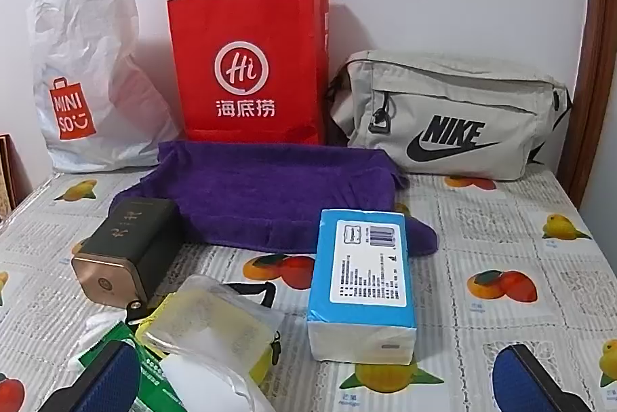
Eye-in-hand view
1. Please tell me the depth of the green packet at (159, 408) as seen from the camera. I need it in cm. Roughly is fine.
29 centimetres
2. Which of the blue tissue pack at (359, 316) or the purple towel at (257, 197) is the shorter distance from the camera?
the blue tissue pack
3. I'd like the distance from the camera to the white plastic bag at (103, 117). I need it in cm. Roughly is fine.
57 centimetres
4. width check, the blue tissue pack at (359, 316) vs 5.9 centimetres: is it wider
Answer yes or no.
yes
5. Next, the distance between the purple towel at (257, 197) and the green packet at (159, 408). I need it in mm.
340 millimetres
